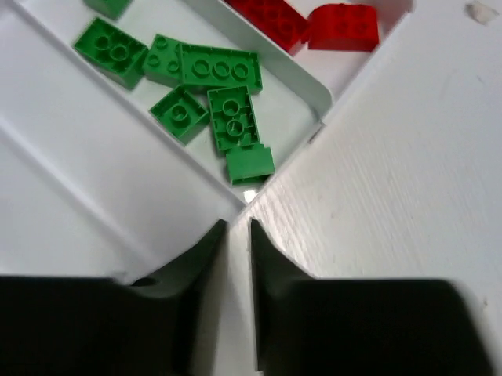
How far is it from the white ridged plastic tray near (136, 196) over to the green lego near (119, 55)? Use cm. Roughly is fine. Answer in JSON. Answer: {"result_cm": 11}
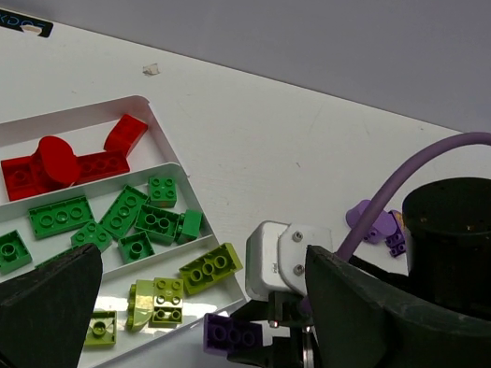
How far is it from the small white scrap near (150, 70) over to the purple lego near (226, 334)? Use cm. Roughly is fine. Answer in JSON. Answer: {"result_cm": 41}
